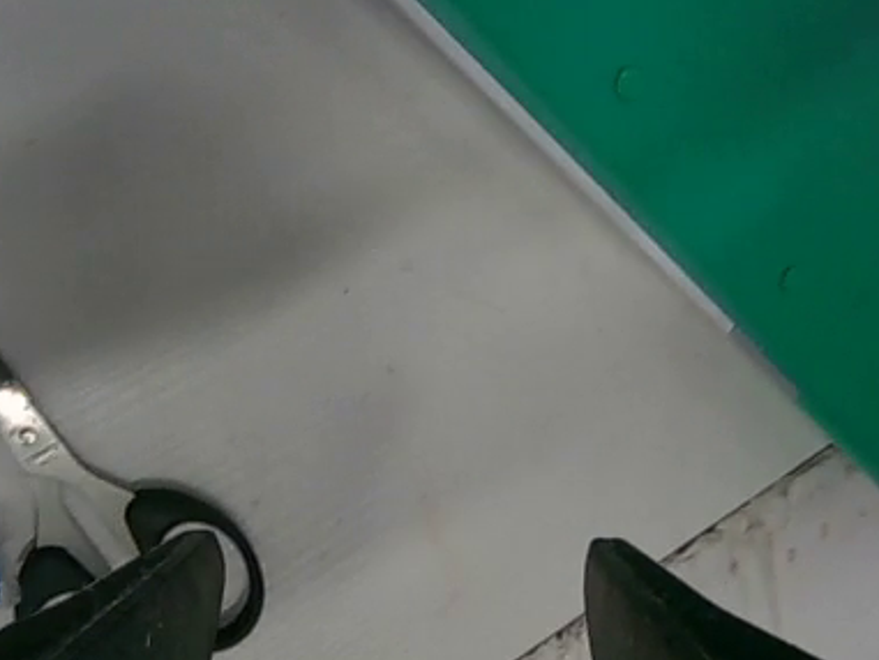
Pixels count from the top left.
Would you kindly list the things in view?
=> Scissors, green object, grey surface, gripper fingers
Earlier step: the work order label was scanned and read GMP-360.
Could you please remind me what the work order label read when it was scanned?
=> The work order label read GMP-360.
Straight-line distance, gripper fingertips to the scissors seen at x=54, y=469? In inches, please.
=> 3.7 inches
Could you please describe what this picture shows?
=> A gripper's two dark fingers reach over a grey surface, with a pair of black-handled scissors at the lower left and a green object at the upper right.
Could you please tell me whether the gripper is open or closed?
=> The gripper is open.
